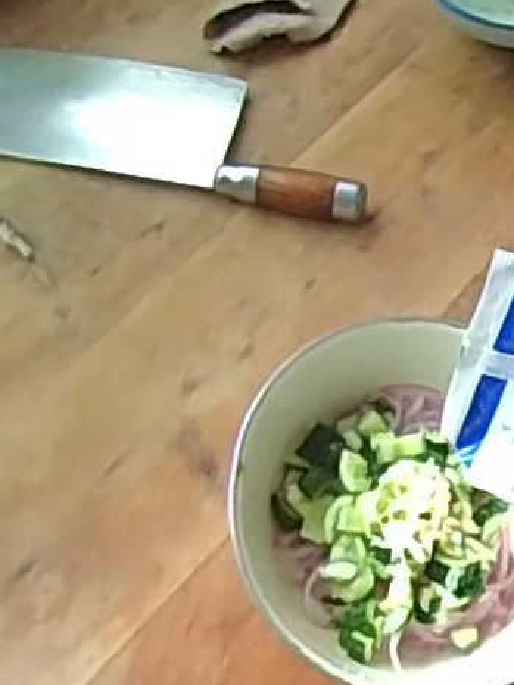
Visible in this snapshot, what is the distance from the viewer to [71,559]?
24.45 inches

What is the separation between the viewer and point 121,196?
0.731m

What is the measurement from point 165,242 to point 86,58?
19.7 centimetres

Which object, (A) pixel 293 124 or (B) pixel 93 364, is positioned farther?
(A) pixel 293 124

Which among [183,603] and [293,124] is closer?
[183,603]

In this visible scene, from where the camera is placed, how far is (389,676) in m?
0.525

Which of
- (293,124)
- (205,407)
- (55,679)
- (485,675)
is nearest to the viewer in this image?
(485,675)

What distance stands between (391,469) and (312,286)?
16.9 centimetres

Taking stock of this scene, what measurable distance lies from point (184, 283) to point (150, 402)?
92 millimetres

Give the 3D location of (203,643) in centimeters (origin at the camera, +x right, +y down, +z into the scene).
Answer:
(-2.9, 17.3, 59.8)

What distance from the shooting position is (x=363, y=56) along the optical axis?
2.554 feet

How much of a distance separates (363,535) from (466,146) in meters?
0.320

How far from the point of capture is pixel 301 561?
23.30 inches

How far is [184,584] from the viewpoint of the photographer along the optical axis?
24.06 inches

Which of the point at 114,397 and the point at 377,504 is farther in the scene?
the point at 114,397

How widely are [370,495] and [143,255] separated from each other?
9.97 inches

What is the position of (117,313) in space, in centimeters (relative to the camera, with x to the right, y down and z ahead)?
(-9.5, -2.1, 69.1)

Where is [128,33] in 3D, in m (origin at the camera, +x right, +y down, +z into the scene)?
(-0.106, -0.256, 0.811)

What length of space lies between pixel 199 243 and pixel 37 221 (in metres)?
0.121

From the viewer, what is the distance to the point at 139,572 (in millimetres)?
615

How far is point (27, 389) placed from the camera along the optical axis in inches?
26.29

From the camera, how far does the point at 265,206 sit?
712 mm

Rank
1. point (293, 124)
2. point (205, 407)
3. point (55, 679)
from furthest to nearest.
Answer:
point (293, 124)
point (205, 407)
point (55, 679)
